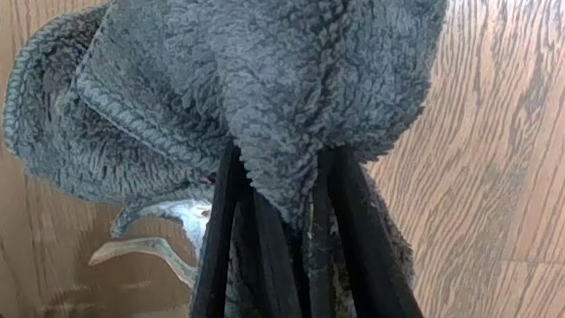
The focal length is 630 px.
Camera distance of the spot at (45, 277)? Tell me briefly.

Depth: 0.519 metres.

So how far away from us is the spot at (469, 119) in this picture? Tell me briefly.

About 0.474 metres.

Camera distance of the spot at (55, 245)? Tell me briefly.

0.507 metres or so.

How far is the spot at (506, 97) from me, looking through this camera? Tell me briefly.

Roughly 0.468 metres from the viewpoint.

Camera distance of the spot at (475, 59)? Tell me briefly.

That's 0.456 metres.

